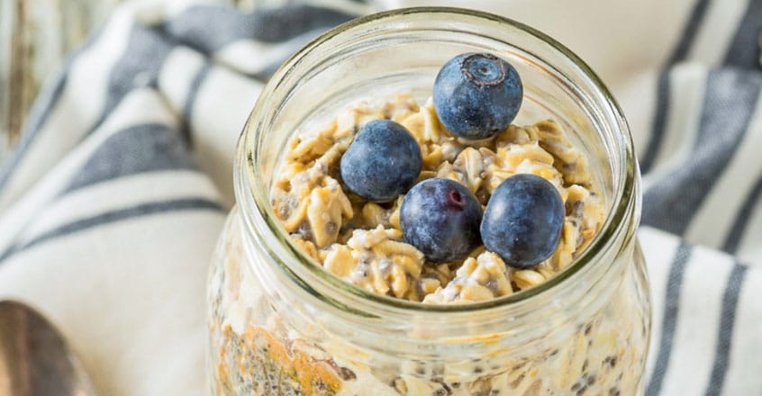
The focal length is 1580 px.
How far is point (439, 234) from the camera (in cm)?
28.9
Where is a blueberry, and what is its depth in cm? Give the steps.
Position in the image: (523, 220)
Opposite edges: (513, 266), (533, 175)
Size in the image = sqrt((533 - 513)^2 + (266 - 175)^2) = 93 px
Physical size ≈ 1.7 cm
Depth = focal length * physical size / size in the image = 1580 * 1.7 / 93 = 28.9 cm
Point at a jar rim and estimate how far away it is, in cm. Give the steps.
Position in the image: (389, 301)
Opposite edges: (234, 183), (638, 175)
Size in the image = sqrt((638 - 234)^2 + (183 - 175)^2) = 404 px
Physical size ≈ 7.4 cm
Depth = focal length * physical size / size in the image = 1580 * 7.4 / 404 = 28.9 cm
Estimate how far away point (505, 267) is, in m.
0.292
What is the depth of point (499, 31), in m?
0.323
